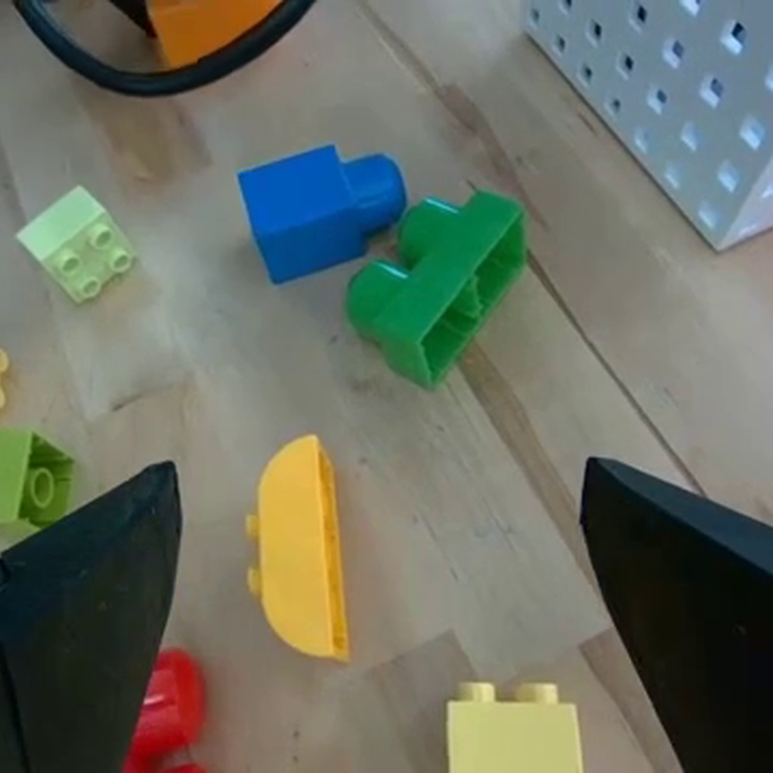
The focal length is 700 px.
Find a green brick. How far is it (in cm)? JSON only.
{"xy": [424, 301], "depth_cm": 22.6}
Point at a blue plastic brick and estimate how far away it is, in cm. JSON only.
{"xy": [323, 202], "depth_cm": 25.1}
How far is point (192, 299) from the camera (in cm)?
28.0
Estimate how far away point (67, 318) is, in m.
0.285
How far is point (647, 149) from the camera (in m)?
0.263
